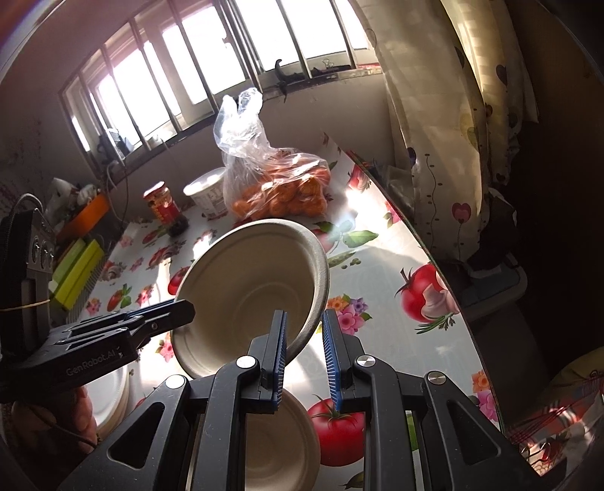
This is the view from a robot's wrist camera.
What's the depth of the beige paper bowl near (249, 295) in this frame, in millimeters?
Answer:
I'd say 202 millimeters.
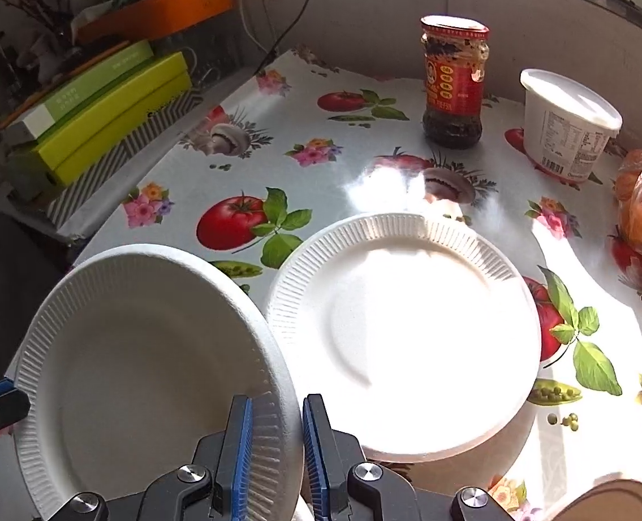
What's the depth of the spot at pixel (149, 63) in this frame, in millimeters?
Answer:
I'd say 450 millimeters.
